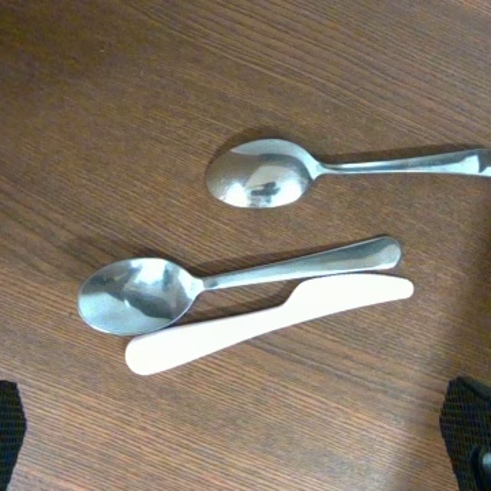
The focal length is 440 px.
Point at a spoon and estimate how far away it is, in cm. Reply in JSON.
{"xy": [139, 293], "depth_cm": 24.1}
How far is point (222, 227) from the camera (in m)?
0.27
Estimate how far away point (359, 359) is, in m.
0.27
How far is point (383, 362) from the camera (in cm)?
26.7
